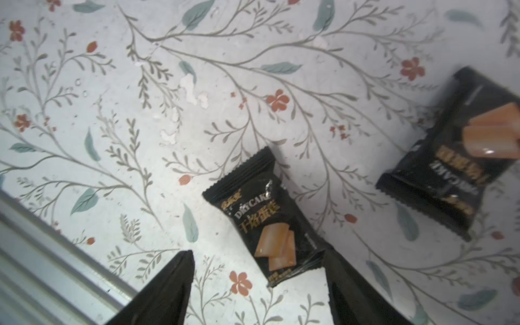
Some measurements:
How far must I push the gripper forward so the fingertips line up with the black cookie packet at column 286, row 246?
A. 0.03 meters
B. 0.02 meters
B. 0.02 meters
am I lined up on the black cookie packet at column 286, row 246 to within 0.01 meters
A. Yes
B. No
B. No
